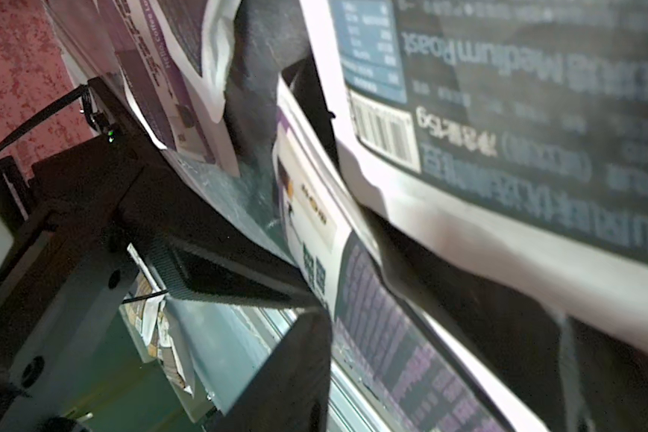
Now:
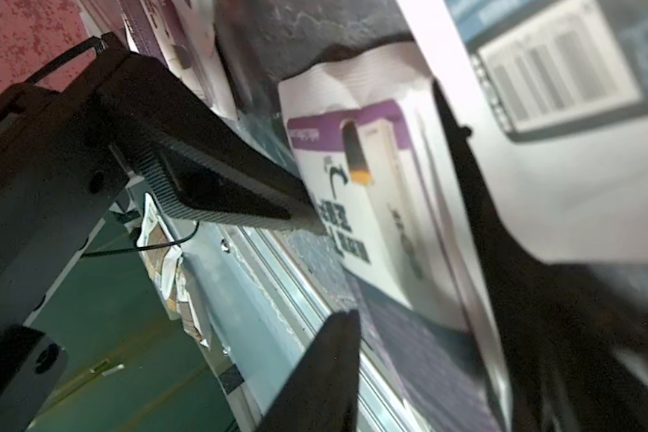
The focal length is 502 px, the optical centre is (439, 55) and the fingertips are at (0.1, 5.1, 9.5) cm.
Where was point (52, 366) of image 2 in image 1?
out of view
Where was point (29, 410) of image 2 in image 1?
out of view
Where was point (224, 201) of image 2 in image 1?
[229, 287]
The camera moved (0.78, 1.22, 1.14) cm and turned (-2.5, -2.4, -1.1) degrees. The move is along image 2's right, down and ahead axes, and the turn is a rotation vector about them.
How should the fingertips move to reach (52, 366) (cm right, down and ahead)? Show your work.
Match in image 1: out of view, so can't triangulate
Depth by eye ≈ 15.7 cm
Right of the camera ≈ -12.2 cm
Down from the camera ≈ 9.1 cm
Offset = (right, down, depth) − fingertips = (-12.2, 9.1, 15.7) − (0.1, 5.1, 9.5) = (-12.3, 4.0, 6.2) cm
Between the fingers? no
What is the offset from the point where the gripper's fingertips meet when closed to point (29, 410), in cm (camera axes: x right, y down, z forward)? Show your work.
Match in image 1: out of view, so can't triangulate
Depth by eye ≈ 15.1 cm
Right of the camera ≈ -12.4 cm
Down from the camera ≈ 10.0 cm
Offset = (right, down, depth) − fingertips = (-12.4, 10.0, 15.1) − (0.1, 5.1, 9.5) = (-12.5, 4.9, 5.6) cm
Between the fingers? no
